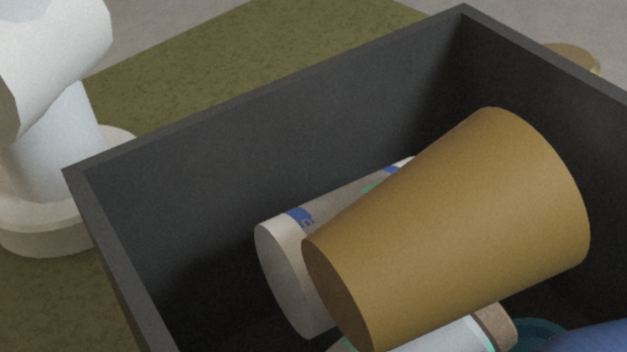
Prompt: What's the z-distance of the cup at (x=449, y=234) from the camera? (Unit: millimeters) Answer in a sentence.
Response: I'd say 329mm.

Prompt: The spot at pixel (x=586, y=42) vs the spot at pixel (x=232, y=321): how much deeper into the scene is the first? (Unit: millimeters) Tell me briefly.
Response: Roughly 1651mm.

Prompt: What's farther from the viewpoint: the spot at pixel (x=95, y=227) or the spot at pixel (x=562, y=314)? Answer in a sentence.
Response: The spot at pixel (x=562, y=314) is further away.

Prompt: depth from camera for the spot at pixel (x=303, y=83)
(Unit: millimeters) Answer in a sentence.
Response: I'd estimate 447mm.

